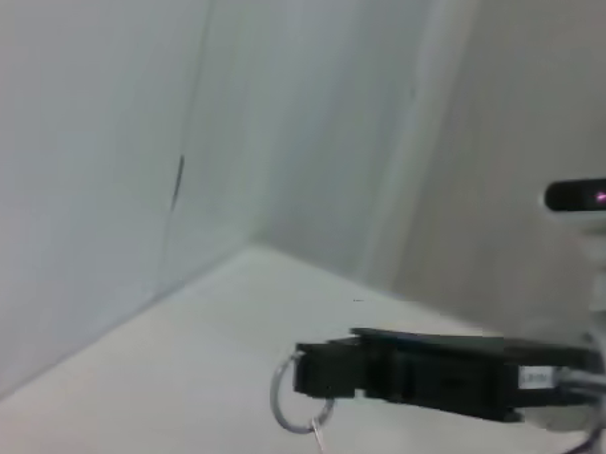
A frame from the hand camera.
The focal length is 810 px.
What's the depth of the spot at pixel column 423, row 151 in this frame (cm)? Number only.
144.9

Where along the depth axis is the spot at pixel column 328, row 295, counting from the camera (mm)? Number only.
878

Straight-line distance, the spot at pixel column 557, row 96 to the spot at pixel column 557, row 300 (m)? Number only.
0.369

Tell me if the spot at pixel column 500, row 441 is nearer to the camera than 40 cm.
No.

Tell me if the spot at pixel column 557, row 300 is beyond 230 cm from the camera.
No.

